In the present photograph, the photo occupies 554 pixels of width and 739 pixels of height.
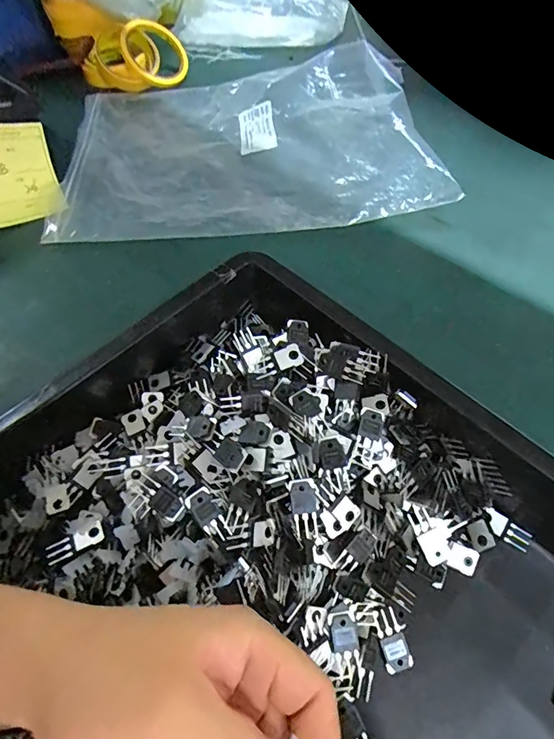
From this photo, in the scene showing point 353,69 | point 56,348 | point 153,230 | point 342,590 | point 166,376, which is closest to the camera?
point 342,590

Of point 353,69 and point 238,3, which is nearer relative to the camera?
point 353,69

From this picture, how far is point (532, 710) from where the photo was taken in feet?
0.816

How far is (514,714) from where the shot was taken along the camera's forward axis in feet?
0.813

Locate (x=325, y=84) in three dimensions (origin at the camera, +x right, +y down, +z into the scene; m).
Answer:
(0.060, -0.352, 0.540)

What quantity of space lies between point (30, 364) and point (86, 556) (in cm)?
21.2

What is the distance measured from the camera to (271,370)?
0.299 metres

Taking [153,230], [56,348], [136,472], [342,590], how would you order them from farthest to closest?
[153,230]
[56,348]
[136,472]
[342,590]

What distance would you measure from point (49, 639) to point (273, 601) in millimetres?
127

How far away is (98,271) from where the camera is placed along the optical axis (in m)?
0.454

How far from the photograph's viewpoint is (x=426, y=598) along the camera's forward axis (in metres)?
0.277

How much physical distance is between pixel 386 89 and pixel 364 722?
0.605m

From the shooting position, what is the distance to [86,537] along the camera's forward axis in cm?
27.7

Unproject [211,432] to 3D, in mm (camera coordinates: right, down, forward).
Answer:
(-43, 41, 285)

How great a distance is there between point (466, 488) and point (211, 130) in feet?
1.800

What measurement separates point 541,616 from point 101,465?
30.0cm

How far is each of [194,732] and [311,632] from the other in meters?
0.122

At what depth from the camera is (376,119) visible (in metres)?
0.526

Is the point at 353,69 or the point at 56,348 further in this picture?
the point at 353,69

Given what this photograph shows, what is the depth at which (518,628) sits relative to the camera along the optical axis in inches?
10.55

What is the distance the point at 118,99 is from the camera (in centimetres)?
62.5

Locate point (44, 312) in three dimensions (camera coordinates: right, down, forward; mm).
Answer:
(-230, -56, 432)

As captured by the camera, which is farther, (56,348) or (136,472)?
(56,348)
